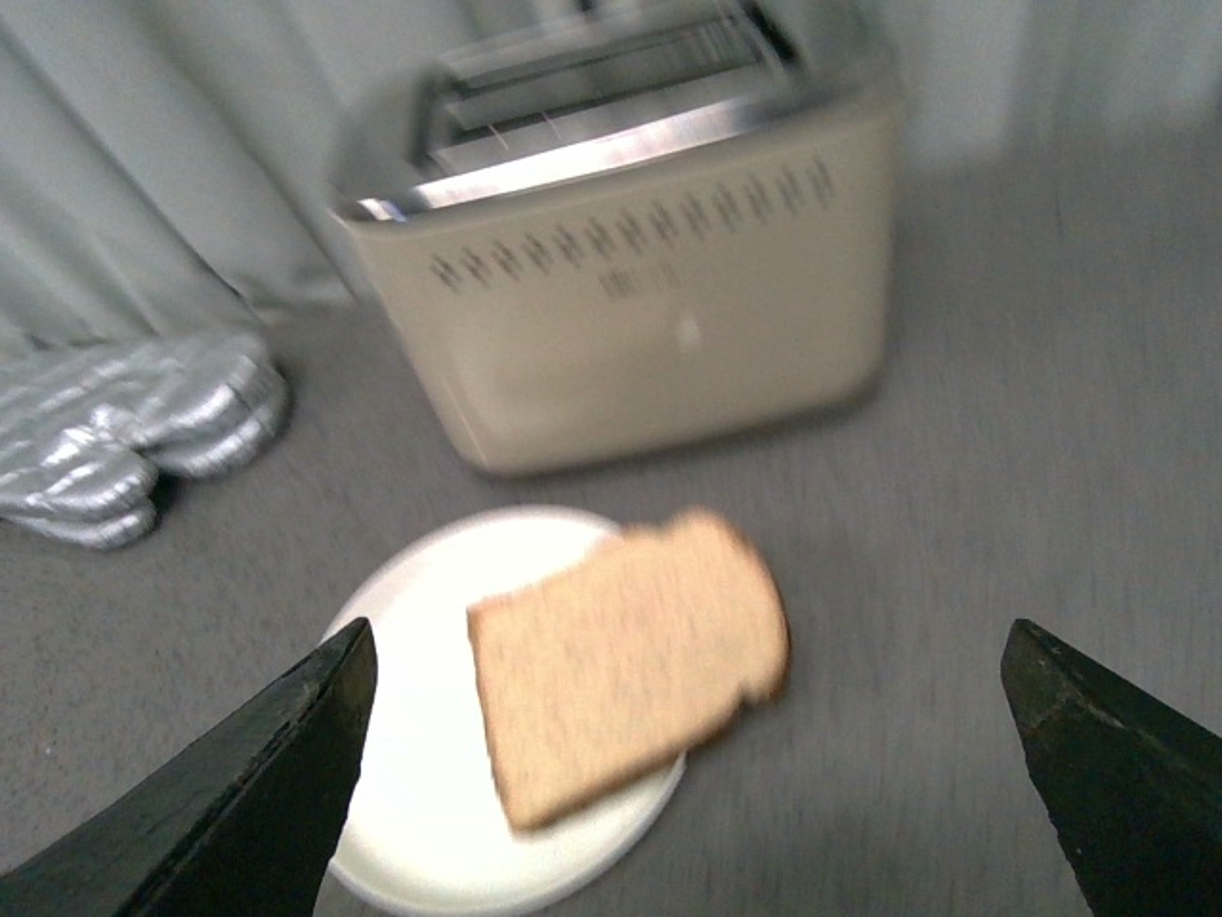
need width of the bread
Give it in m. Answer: 0.134 m
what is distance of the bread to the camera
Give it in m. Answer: 0.319 m
